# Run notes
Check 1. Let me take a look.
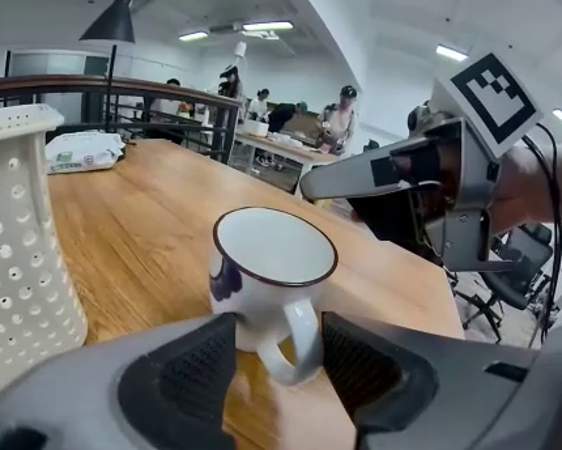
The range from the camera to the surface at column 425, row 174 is 111 mm.
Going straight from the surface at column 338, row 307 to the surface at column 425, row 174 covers 161 mm.
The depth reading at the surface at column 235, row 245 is 102 mm.
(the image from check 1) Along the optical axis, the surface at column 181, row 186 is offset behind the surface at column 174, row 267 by 167 mm.
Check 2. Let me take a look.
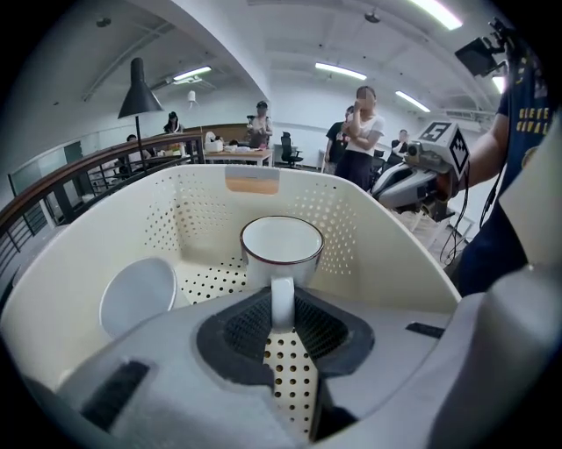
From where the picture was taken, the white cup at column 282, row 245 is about 110 mm away.
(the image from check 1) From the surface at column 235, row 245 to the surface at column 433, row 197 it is 136 mm.
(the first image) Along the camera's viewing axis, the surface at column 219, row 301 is 105 mm out.
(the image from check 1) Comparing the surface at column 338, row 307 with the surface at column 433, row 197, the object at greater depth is the surface at column 338, row 307.
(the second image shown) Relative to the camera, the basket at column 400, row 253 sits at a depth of 69 mm.
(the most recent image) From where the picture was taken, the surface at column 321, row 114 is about 3409 mm away.
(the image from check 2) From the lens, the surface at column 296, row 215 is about 177 mm away.
